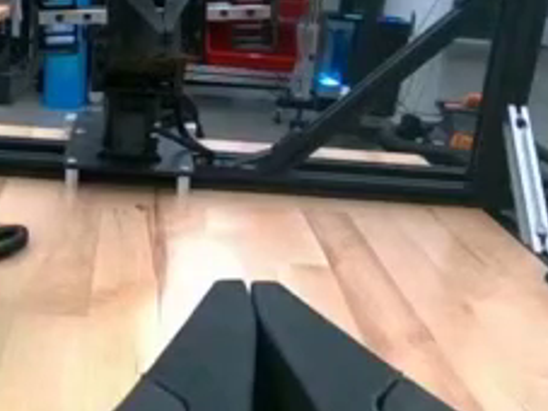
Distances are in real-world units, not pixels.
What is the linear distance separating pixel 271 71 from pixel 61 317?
4.566m

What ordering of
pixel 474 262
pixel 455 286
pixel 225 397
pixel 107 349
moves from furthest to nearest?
pixel 474 262 → pixel 455 286 → pixel 107 349 → pixel 225 397

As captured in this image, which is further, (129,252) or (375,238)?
(375,238)

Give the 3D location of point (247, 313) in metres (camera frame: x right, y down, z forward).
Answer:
(-0.003, 0.013, 0.093)

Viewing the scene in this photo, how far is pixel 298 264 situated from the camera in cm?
63.2

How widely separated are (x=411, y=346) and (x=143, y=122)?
35.5 cm

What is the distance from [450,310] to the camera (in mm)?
594

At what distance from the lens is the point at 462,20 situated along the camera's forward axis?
0.763 meters

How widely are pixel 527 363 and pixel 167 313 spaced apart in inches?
9.38

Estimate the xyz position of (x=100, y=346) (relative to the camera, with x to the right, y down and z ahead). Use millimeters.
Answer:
(-108, 87, 473)

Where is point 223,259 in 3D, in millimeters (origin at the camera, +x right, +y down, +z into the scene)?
(-42, 43, 622)

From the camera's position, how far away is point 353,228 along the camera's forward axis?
72.7 cm

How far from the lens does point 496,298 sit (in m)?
0.625

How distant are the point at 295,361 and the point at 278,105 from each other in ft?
15.936

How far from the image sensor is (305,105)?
487.7 centimetres

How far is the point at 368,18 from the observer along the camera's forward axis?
443.5 centimetres

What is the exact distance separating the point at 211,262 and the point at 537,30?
0.398m

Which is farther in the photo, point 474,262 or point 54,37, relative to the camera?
point 474,262

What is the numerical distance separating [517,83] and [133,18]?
412mm

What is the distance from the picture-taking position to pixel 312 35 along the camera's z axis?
15.656ft

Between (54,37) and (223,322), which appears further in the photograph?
(54,37)

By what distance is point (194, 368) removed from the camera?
77 mm

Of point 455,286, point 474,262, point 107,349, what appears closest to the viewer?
point 107,349
